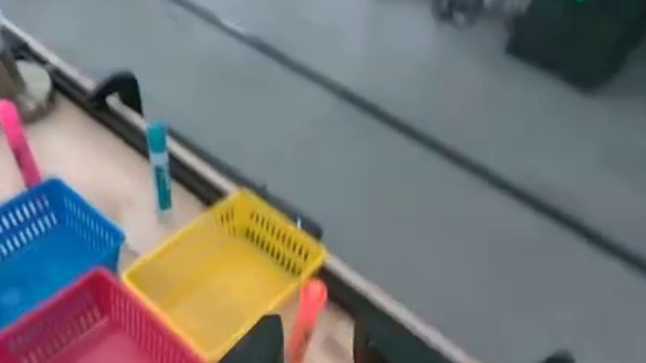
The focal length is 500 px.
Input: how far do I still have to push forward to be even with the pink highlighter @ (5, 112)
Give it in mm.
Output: 363 millimeters
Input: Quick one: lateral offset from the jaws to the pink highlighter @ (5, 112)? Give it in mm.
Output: left by 251 millimeters
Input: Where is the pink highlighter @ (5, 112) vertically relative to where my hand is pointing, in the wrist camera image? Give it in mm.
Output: up by 13 millimeters
